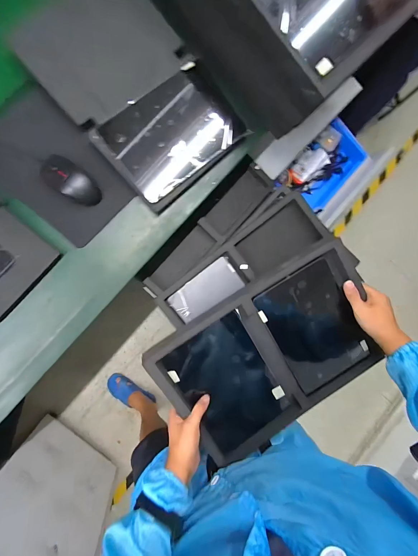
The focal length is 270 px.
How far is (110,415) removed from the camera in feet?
3.890

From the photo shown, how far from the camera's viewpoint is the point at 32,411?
3.481 feet

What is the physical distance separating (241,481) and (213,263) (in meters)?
0.416

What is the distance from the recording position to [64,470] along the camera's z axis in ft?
3.358

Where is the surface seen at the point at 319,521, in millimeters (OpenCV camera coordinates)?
(114, 251, 274)

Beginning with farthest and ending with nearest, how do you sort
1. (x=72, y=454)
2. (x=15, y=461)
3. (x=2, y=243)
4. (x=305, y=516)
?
(x=72, y=454)
(x=15, y=461)
(x=2, y=243)
(x=305, y=516)

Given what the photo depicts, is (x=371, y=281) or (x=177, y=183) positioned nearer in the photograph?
(x=177, y=183)

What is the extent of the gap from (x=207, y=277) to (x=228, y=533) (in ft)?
1.478

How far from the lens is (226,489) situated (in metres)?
0.396

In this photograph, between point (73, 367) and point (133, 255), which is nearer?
point (133, 255)

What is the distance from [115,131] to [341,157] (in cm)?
73.6

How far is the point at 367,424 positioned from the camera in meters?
1.369

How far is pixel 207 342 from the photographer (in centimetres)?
76.2

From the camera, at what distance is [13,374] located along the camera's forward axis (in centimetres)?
51.3

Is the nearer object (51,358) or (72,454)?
(51,358)

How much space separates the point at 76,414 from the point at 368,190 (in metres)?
1.797

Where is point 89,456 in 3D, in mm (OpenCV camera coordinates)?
(-509, 758, 1126)

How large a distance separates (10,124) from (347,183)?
888 mm

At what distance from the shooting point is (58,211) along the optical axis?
20.08 inches

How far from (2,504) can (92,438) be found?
0.382 metres

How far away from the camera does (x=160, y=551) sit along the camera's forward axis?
0.363 metres

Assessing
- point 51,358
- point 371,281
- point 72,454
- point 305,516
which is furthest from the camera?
point 371,281

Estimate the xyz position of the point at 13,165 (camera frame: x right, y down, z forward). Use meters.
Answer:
(-0.365, -0.210, 0.495)
